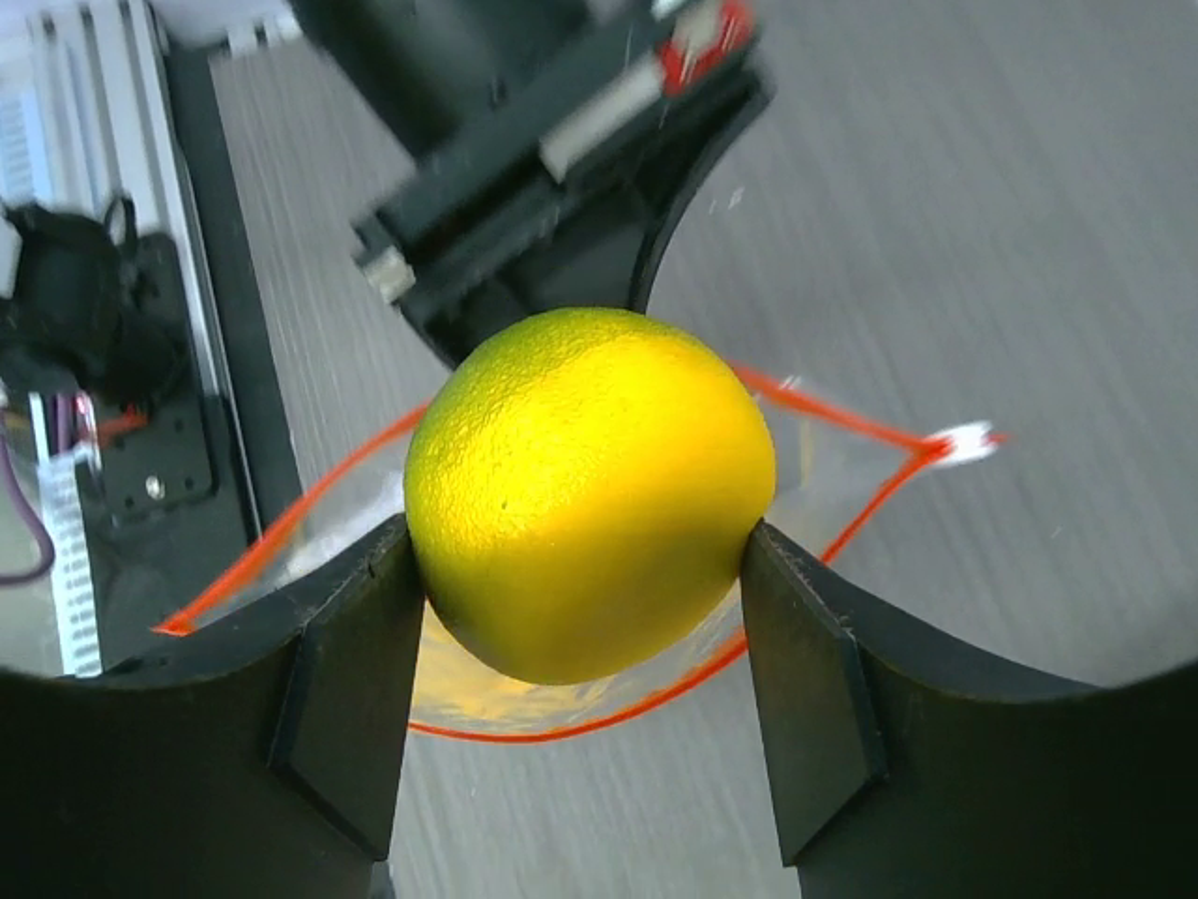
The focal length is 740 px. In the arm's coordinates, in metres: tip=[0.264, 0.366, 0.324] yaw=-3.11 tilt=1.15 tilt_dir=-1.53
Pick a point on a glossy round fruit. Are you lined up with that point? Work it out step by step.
Glossy round fruit: at (590, 452)
Going straight down, the gripper lands at: (588, 537)
Gap right in the picture ≈ 0.002 m
Gap up in the picture ≈ 0.008 m
Picture right, in the arm's axes = (cos(yaw), sin(yaw)) = (cos(-3.11), sin(-3.11)) = (-1.000, -0.032)
Picture up, in the arm's axes = (-sin(yaw), cos(yaw)) = (0.032, -1.000)
Move = gap right × picture right + gap up × picture up = 0.002 × (-1.000, -0.032) + 0.008 × (0.032, -1.000) = (-0.002, -0.008) m
Target = tip + move = (0.264, 0.366) + (-0.002, -0.008) = (0.262, 0.358) m
Length of the move = √((-0.002)² + (-0.008)²) = 0.008 m
Lined up (within 0.02 m)? 0.008 < 0.02, so yes
